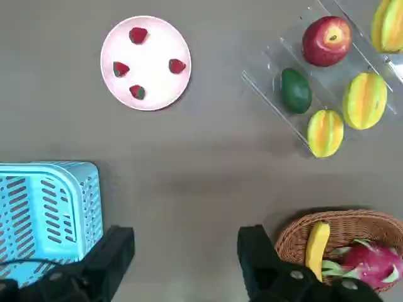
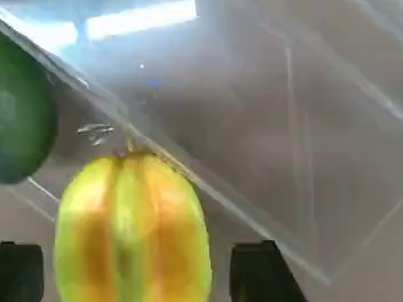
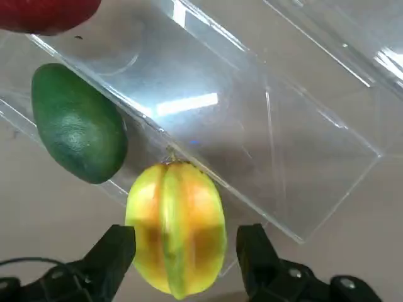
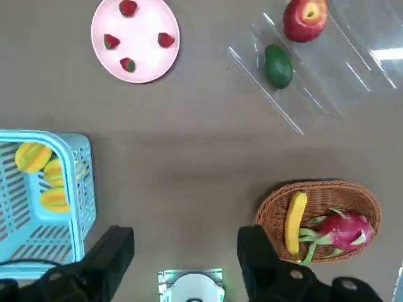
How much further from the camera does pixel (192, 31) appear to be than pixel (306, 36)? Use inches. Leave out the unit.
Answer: 5
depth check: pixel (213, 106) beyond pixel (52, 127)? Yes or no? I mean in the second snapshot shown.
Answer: Yes
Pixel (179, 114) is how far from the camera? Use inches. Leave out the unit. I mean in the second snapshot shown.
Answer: 11
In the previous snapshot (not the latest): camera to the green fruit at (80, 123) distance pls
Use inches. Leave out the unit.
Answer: 6
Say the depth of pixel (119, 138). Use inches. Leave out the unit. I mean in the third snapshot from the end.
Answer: 11
